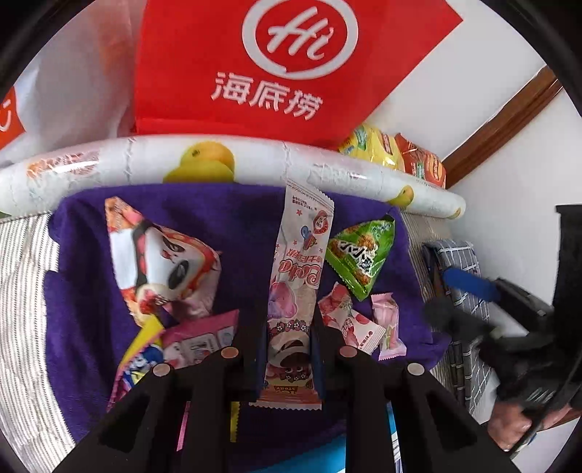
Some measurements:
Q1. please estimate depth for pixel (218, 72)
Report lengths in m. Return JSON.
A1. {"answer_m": 0.121}

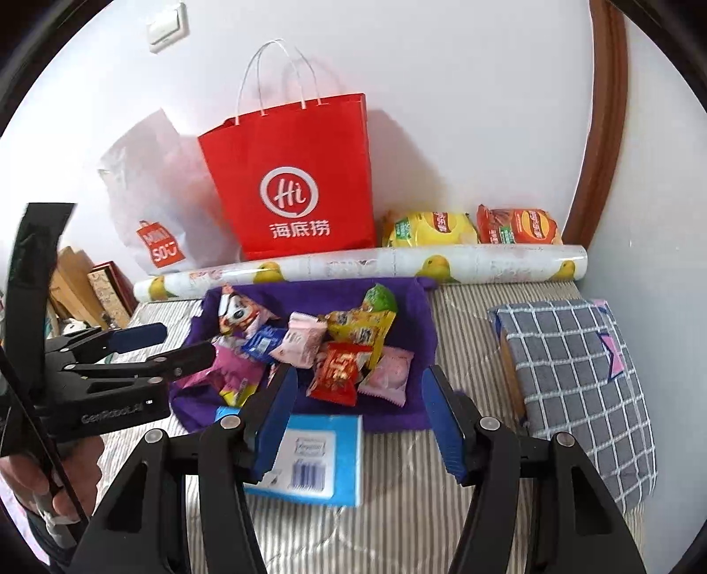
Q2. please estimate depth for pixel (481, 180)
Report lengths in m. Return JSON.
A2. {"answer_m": 0.445}

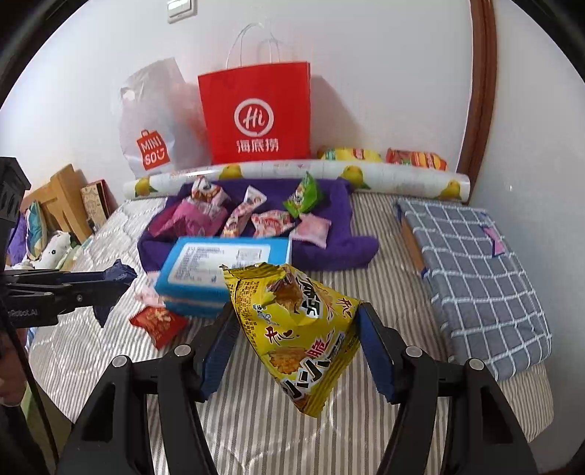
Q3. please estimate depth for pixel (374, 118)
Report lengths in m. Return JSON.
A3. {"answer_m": 0.506}

